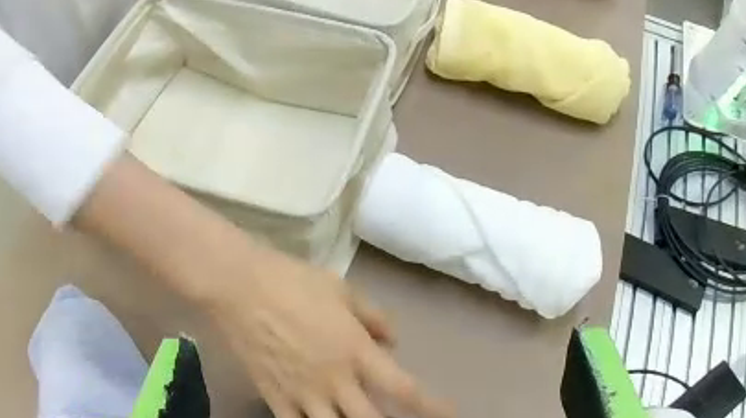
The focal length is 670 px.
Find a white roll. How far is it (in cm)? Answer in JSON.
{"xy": [529, 253], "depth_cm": 57.0}
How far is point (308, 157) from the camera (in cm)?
68.8
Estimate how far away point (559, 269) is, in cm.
56.5
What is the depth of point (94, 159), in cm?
40.4
